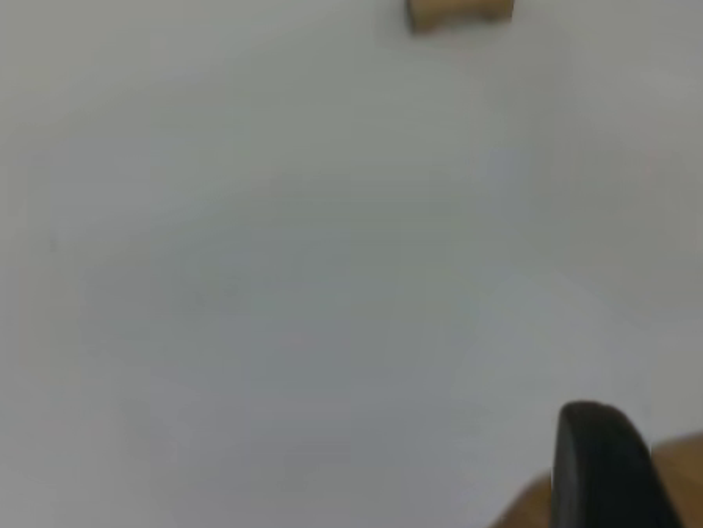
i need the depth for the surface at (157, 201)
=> approx. 21.7 inches
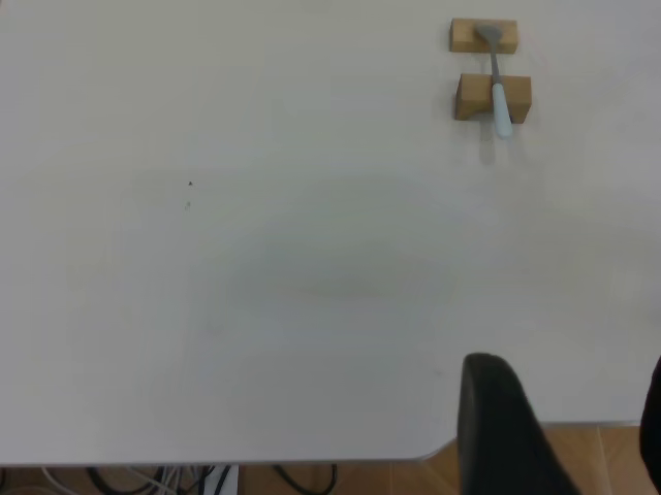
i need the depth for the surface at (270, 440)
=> approx. 17.9 inches
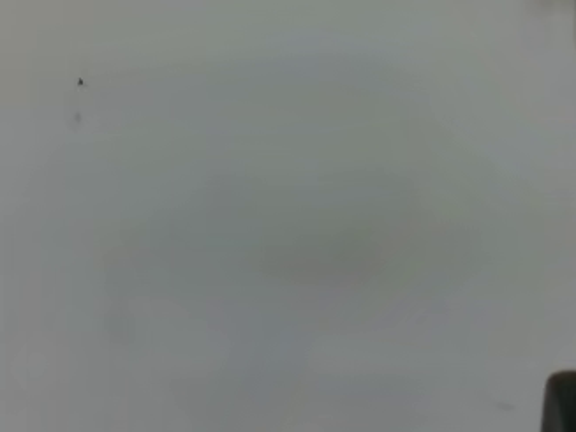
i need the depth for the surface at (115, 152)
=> approx. 21.0 inches
